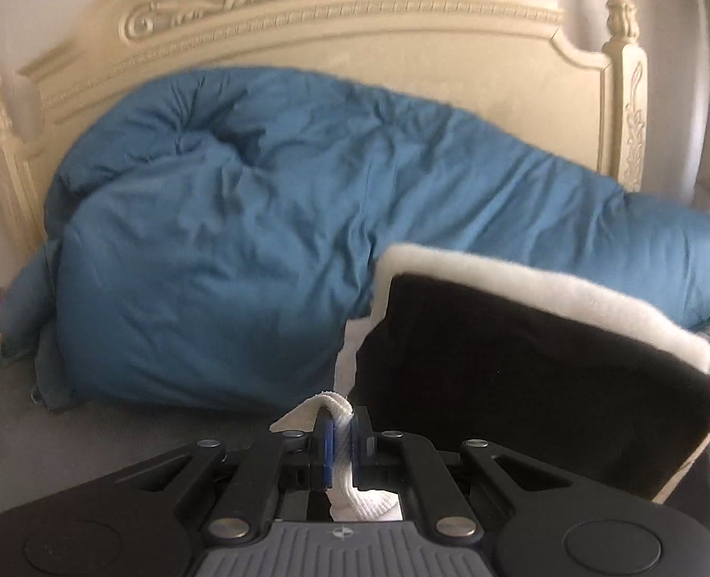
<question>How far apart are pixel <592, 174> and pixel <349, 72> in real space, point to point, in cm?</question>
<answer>~53.6 cm</answer>
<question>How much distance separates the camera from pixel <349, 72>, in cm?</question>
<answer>~74.1 cm</answer>
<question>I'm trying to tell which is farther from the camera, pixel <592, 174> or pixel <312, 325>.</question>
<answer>Pixel <592, 174></answer>
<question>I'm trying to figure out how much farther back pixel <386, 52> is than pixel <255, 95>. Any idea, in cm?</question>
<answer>~14.0 cm</answer>
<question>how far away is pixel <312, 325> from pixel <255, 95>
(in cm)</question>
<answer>~41.6 cm</answer>
